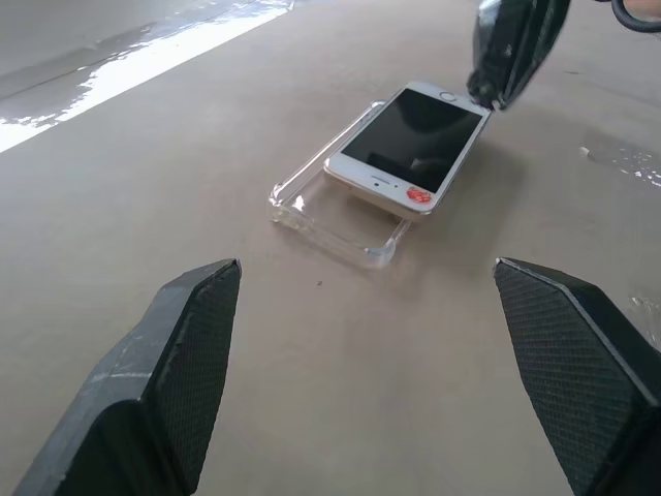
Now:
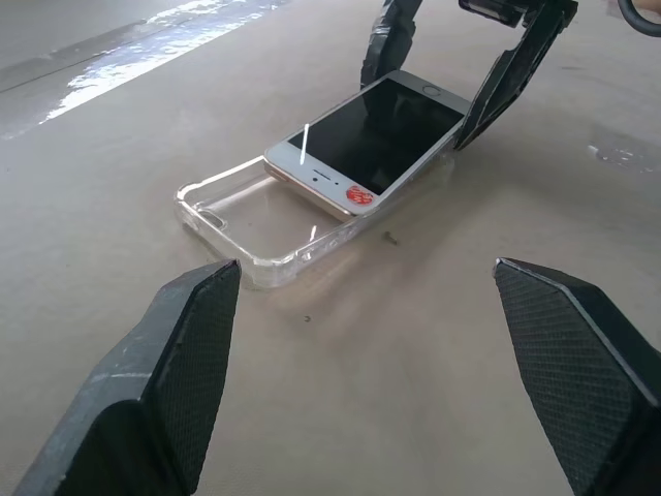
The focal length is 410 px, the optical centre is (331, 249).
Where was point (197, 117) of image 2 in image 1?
[227, 107]
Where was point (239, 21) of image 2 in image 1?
[263, 17]
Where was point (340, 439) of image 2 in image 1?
[349, 378]
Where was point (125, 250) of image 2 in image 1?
[169, 221]
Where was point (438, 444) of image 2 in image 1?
[428, 386]
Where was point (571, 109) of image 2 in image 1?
[569, 112]
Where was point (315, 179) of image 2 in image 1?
moved
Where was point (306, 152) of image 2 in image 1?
moved
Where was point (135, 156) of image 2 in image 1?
[174, 140]
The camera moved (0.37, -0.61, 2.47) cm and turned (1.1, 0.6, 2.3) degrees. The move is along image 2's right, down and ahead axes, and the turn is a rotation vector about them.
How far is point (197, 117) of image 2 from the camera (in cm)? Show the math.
Same point in image 1: (227, 107)
Lens distortion: small
With the camera's turn undone = (227, 107) rotated by (-1.1, -0.6, -2.3) degrees = (218, 120)
Shift in x = 218 - 197 = 21 px
Pixels from centre = 218 - 331 = -113 px
Depth = (focal length * move right - pixels from centre * move ahead) / shift = (410 * 0.37 - (-113) * 2.47) / 21 = (151.7 - (-279.11)) / 21 = 430.81 / 21 = 20.5 cm
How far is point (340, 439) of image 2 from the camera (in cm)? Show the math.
Same point in image 1: (349, 378)
Lens distortion: small
With the camera's turn undone = (349, 378) rotated by (-1.1, -0.6, -2.3) degrees = (350, 386)
Shift in y = 386 - 439 = -53 px
Pixels from centre = 386 - 249 = 137 px
Depth = (focal length * move down - pixels from centre * move ahead) / shift = (410 * (-0.61) - 137 * 2.47) / (-53) = (-250.1 - 338.39) / (-53) = -588.49 / (-53) = 11.1 cm
